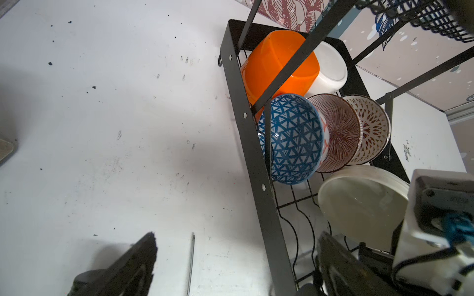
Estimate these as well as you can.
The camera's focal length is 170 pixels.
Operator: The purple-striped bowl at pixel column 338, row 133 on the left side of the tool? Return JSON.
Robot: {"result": false}
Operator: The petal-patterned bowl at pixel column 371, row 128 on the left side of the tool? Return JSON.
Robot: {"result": false}
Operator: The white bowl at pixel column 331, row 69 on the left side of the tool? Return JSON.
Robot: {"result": false}
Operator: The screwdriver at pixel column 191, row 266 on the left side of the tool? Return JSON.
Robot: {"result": true}
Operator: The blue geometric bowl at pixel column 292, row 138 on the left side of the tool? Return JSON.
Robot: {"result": false}
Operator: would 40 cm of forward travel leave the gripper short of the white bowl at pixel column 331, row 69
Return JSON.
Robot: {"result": false}
